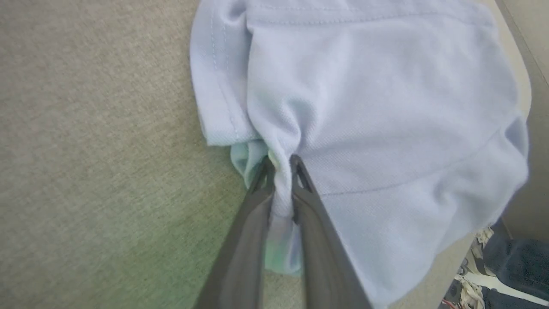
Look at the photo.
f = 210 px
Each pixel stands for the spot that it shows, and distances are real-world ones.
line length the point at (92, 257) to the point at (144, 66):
10 centimetres
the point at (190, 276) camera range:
10 centimetres
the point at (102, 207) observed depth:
9 centimetres
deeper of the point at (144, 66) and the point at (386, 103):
the point at (386, 103)
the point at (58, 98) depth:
9 centimetres
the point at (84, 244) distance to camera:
9 centimetres
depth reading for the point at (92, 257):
9 centimetres
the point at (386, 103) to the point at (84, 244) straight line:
18 centimetres
